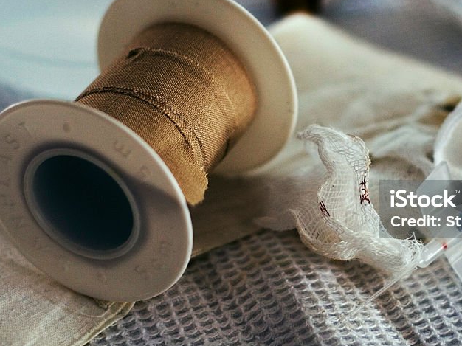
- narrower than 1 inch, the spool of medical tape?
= no
